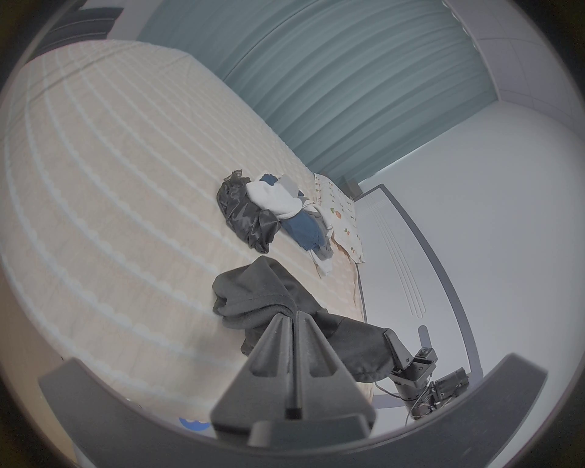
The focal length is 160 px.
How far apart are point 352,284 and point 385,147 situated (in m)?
1.412

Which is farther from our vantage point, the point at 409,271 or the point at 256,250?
the point at 409,271

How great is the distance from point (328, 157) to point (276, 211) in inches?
53.68

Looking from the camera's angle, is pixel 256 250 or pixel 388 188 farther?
pixel 388 188

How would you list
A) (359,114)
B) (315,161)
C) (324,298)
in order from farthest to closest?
1. (315,161)
2. (359,114)
3. (324,298)

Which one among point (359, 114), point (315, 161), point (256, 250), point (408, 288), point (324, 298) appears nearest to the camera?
point (256, 250)

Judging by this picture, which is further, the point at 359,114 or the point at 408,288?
the point at 359,114

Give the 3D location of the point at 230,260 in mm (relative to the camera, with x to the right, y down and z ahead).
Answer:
(-134, 57, 330)

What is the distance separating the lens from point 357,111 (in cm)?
114.9

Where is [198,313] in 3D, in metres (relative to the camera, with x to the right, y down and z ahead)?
(-0.157, 0.134, 0.226)

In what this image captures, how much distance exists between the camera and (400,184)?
112.0cm

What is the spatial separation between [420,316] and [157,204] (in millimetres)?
930

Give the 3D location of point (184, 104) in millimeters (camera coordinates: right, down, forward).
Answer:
(-404, -489, 416)

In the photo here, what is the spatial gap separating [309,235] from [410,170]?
1279mm

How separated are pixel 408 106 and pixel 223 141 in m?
1.669

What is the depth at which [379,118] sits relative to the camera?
1159 mm

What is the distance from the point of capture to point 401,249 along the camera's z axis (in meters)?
0.777

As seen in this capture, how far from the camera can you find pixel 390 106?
105.6cm

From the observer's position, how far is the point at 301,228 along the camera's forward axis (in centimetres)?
50.8

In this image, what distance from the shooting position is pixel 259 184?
1.407 ft

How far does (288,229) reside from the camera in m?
0.523

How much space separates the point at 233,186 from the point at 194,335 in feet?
1.112

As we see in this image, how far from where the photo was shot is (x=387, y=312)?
62.1 cm
